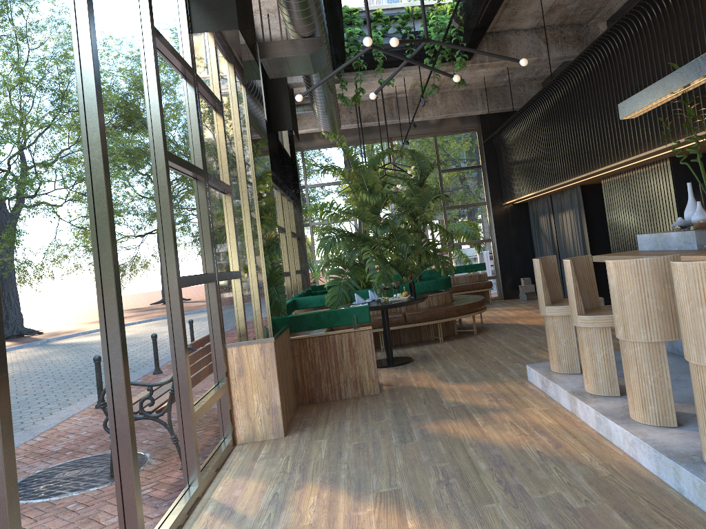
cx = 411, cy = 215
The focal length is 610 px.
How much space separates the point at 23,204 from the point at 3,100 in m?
0.38

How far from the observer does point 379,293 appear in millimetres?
7140

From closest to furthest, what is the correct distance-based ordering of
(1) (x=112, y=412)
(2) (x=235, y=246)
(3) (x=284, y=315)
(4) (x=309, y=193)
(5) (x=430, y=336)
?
(1) (x=112, y=412) → (2) (x=235, y=246) → (3) (x=284, y=315) → (5) (x=430, y=336) → (4) (x=309, y=193)

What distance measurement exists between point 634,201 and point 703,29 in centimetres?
321

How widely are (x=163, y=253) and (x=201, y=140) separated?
4.54ft

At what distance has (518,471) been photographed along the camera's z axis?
3.49 metres

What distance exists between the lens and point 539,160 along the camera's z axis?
10.4 meters

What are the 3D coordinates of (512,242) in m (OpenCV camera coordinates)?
(2.18, 0.57, 13.18)

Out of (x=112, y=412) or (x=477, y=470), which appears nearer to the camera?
(x=112, y=412)

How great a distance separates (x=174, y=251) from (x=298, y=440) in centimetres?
182

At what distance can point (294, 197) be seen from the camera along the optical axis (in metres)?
8.87

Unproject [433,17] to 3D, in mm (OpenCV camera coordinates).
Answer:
(313, -2872, 8869)

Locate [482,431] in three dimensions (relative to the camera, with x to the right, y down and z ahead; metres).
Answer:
(0.50, 1.52, 4.30)

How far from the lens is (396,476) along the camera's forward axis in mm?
3641

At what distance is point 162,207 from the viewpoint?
3813mm

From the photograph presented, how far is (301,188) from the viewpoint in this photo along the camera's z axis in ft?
30.3

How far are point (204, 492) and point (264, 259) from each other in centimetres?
174

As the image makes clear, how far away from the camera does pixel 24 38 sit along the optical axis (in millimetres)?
2389

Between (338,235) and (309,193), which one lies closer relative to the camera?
(338,235)

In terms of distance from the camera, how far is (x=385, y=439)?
4394 millimetres

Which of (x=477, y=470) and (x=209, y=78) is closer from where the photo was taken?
(x=477, y=470)

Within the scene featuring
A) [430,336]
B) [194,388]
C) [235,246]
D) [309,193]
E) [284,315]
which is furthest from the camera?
[309,193]

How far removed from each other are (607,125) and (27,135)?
21.5ft
